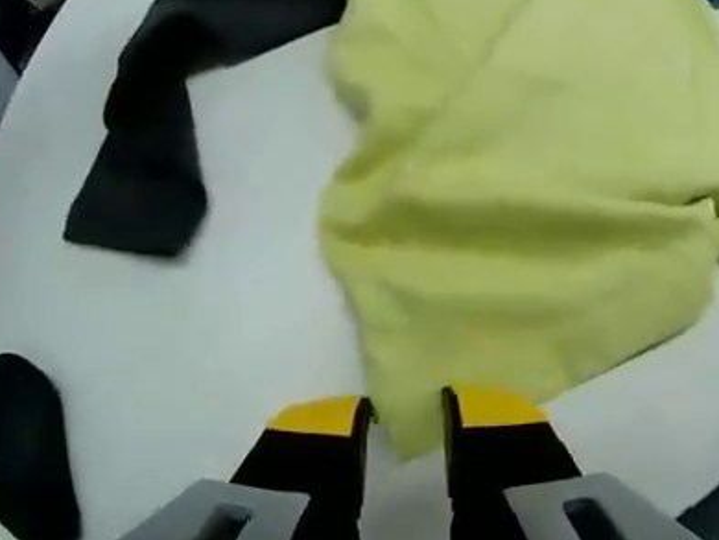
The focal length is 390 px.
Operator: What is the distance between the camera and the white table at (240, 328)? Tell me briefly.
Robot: Roughly 145 mm from the viewpoint.
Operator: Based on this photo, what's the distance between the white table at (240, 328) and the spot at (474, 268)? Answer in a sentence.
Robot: My estimate is 89 mm.
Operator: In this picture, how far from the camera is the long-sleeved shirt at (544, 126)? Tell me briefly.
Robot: Roughly 144 mm.
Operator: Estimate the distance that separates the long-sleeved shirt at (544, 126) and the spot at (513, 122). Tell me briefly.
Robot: approx 15 mm
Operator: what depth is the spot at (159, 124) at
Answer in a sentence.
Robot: I'd say 172 mm.
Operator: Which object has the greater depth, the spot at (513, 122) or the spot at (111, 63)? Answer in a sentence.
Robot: My answer is the spot at (111, 63).
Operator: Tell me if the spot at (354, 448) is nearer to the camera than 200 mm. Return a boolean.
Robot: true
